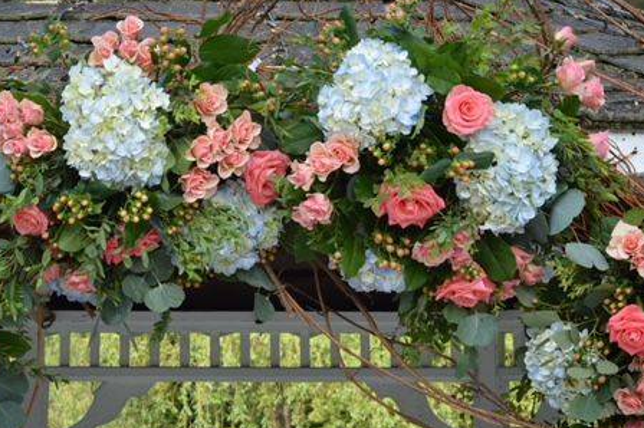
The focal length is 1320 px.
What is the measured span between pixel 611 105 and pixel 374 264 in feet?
6.98

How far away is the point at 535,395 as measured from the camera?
3.24 meters

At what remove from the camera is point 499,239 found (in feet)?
9.14

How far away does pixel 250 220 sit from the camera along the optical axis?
9.26 feet

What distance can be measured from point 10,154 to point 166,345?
14500mm

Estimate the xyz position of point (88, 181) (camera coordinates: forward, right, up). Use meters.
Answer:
(2.73, -0.49, 0.07)

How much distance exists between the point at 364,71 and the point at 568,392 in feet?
2.93

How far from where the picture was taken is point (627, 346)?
284cm

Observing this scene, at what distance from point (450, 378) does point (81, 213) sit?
4347 mm

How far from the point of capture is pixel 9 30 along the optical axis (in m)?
5.30

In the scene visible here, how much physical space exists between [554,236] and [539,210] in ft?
0.32

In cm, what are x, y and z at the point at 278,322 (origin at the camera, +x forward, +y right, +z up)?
(647, -22, -53)

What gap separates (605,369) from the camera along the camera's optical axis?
2.89 m

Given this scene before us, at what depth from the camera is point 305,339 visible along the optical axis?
720 cm

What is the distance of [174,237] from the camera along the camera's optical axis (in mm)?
2807

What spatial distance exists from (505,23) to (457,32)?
0.13m

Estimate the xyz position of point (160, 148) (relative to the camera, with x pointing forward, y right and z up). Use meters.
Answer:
(2.71, -0.33, 0.14)

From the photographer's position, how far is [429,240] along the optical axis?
271 centimetres
